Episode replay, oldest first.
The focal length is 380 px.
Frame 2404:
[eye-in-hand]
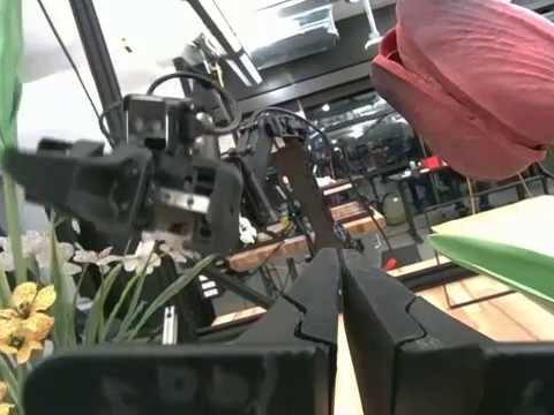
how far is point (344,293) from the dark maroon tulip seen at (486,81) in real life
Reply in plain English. Straight line: 2.2 inches.
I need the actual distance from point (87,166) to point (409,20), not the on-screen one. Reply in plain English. The distance is about 8.6 inches.
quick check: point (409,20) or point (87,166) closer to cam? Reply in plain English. Point (409,20), by the look of it.
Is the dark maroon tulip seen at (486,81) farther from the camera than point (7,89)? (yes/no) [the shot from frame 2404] No
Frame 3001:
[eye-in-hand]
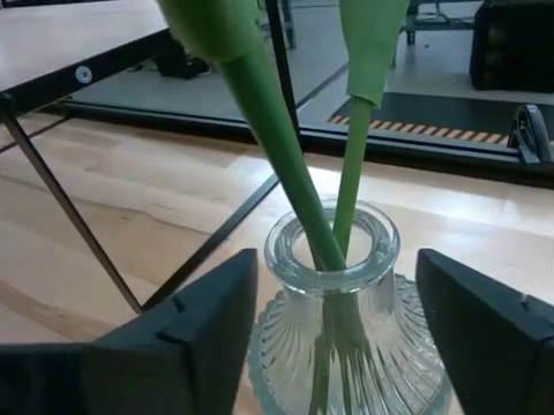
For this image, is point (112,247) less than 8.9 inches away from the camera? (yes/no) No
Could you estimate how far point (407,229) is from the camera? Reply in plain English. Depth: 10.2 inches.
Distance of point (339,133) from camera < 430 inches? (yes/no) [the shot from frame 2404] Yes
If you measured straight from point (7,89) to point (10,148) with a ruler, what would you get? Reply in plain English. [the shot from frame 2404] Around 1.3 inches.
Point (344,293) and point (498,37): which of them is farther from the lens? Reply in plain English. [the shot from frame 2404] Looks like point (344,293).
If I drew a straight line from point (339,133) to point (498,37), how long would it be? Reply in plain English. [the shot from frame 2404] Somewhere around 179.1 inches.
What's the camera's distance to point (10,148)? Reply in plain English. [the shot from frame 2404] About 8.9 inches.
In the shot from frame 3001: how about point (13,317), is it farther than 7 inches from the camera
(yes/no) Yes
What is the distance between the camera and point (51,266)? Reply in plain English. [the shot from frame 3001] Maybe 12.0 inches.
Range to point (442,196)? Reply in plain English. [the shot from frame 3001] I'd say 10.9 inches.
